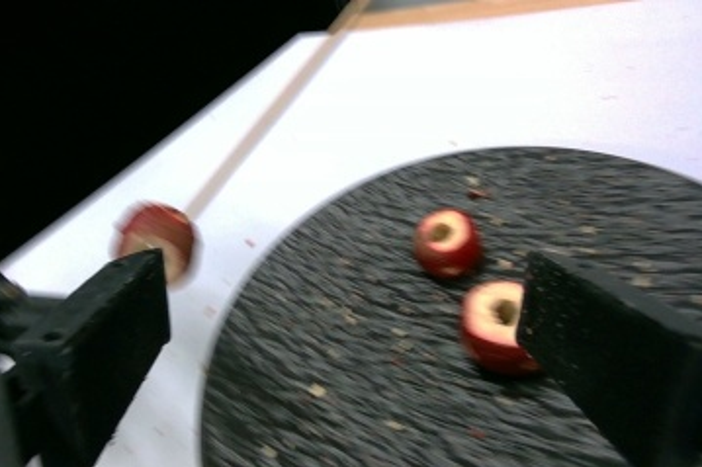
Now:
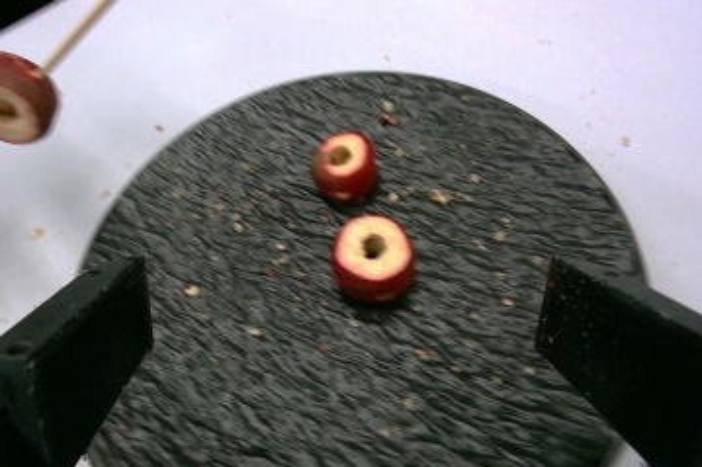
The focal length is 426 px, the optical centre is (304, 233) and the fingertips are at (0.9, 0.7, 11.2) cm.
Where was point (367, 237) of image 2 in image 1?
[496, 303]
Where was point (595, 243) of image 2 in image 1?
out of view
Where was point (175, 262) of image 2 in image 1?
[293, 364]
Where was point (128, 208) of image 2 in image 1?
[239, 317]
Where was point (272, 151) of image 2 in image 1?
[366, 242]
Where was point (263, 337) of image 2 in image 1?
[404, 430]
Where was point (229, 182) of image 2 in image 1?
[331, 279]
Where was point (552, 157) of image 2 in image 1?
[672, 192]
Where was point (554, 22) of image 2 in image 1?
[612, 79]
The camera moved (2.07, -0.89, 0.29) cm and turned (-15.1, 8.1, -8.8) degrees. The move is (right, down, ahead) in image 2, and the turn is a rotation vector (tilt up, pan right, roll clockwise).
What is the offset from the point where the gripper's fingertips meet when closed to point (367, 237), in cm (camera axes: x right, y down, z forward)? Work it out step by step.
Match in image 1: (496, 303)
Lens distortion: small
With the camera's turn undone = (496, 303) rotated by (15.1, -8.1, 8.8) degrees = (421, 212)
Parallax in x = 421 − 367 = 54 px
Pixels from centre = 421 − 304 = 117 px
Depth = (focal length × move right − pixels from centre × move ahead) ÷ parallax = (426 × 2.07 − 117 × 0.29) ÷ 54 = (881.82 − 33.93) ÷ 54 = 847.89 ÷ 54 = 15.7 cm
Right of the camera = (x − centre x) × depth ÷ focal length = (367 − 304) × 15.7 ÷ 426 = 2.3 cm
Down from the camera = (y − centre y) × depth ÷ focal length = (237 − 233) × 15.7 ÷ 426 = 0.1 cm
From the fingertips = (right, down, depth) − fingertips = (2.3, 0.1, 15.7) − (0.9, 0.7, 11.2) = (1.4, -0.6, 4.5) cm
Between the fingers? no
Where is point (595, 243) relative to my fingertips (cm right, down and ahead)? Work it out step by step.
Match in image 1: out of view, so can't triangulate
Depth ≈ 14.3 cm
Right of the camera = (x − centre x) × depth ÷ focal length = (595 − 304) × 14.3 ÷ 426 = 9.8 cm
Down from the camera = (y − centre y) × depth ÷ focal length = (243 − 233) × 14.3 ÷ 426 = 0.3 cm
From the fingertips = (right, down, depth) − fingertips = (9.8, 0.3, 14.3) − (0.9, 0.7, 11.2) = (8.9, -0.4, 3.1) cm
Between the fingers? no
